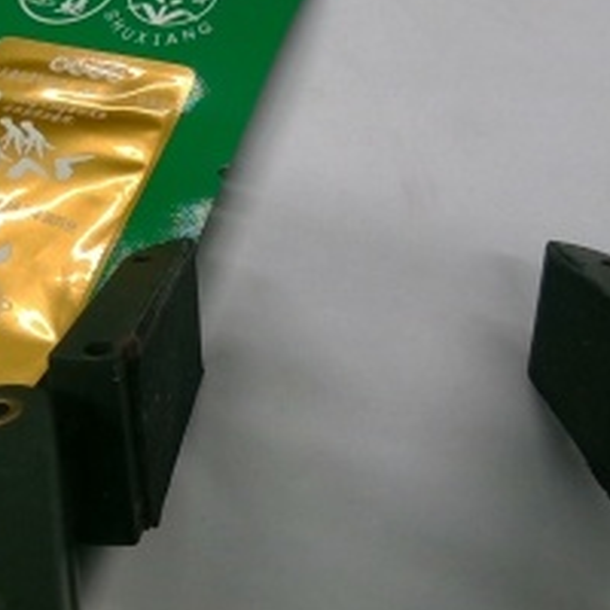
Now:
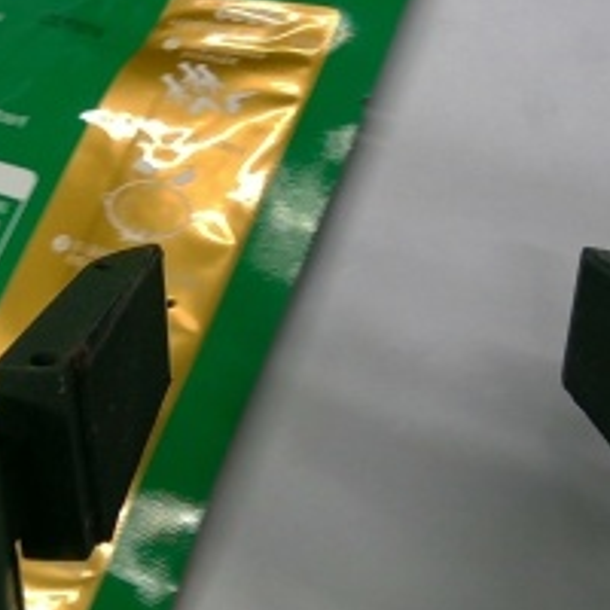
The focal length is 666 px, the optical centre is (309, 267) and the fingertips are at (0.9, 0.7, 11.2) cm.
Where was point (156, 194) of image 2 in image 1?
out of view
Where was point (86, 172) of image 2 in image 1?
out of view
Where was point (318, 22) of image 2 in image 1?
[171, 81]
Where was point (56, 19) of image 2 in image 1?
out of view
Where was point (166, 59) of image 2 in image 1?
out of view
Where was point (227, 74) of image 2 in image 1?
[58, 134]
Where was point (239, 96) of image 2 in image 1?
[72, 159]
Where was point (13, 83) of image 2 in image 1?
out of view
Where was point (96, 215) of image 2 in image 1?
out of view
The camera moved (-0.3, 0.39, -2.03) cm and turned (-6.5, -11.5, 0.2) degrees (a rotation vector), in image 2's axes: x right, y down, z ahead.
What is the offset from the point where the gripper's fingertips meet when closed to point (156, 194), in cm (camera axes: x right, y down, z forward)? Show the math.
In image 1: out of view, so can't triangulate
Estimated depth ≈ 13.3 cm
Right of the camera = (x - centre x) · depth / focal length = (156 - 309) · 13.3 / 666 = -3.1 cm
Down from the camera = (y - centre y) · depth / focal length = (194 - 267) · 13.3 / 666 = -1.5 cm
From the fingertips = (right, down, depth) - fingertips = (-3.1, -1.5, 13.3) - (0.9, 0.7, 11.2) = (-4.0, -2.2, 2.1) cm
Between the fingers? no
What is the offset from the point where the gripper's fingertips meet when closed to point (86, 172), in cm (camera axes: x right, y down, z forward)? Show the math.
In image 1: out of view, so can't triangulate
Estimated depth ≈ 13.7 cm
Right of the camera = (x - centre x) · depth / focal length = (86 - 309) · 13.7 / 666 = -4.6 cm
Down from the camera = (y - centre y) · depth / focal length = (172 - 267) · 13.7 / 666 = -2.0 cm
From the fingertips = (right, down, depth) - fingertips = (-4.6, -2.0, 13.7) - (0.9, 0.7, 11.2) = (-5.5, -2.7, 2.5) cm
Between the fingers? no
